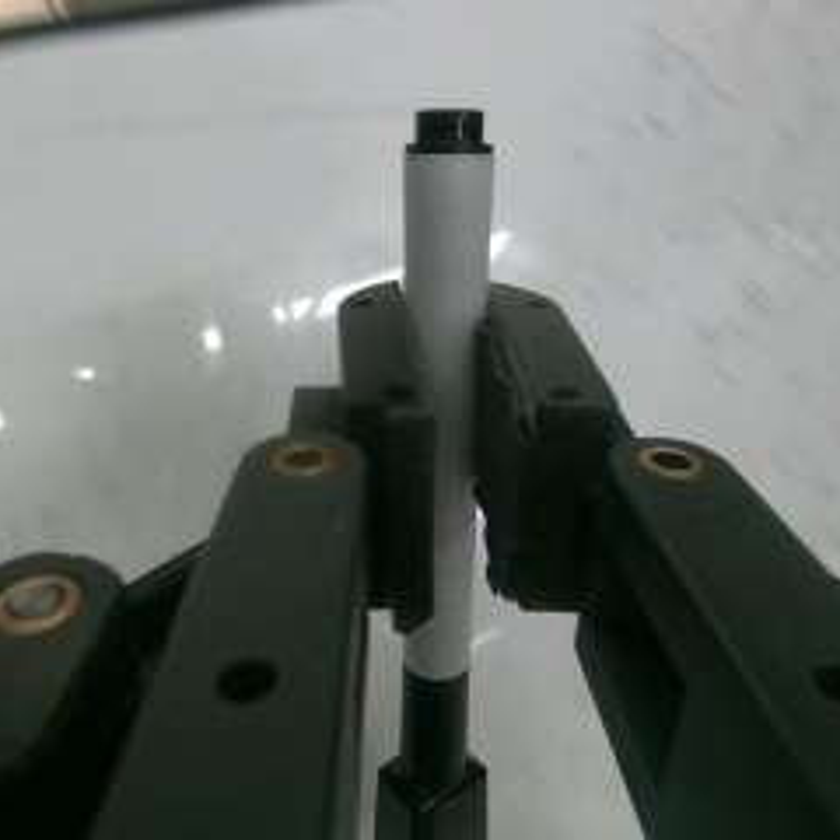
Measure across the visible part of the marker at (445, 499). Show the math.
Actual size ≈ 10.1 cm
Opposite edges: (444, 789), (448, 110)
Size in pixels = √((448 − 444)² + (789 − 110)²) = 679 px
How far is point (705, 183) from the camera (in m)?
0.184
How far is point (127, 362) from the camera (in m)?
0.128
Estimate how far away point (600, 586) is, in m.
0.084
